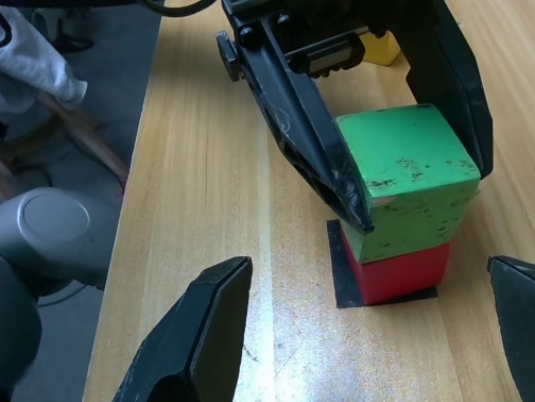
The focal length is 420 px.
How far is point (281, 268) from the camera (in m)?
0.223
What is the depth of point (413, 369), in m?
0.186
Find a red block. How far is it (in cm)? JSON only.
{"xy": [390, 279], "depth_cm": 18.8}
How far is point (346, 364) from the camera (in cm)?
19.1
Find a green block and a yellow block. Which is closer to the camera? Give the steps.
Green block: at (420, 176), depth ≈ 13.7 cm
Yellow block: at (382, 50), depth ≈ 29.8 cm
Depths: 13.7 < 29.8
Answer: green block
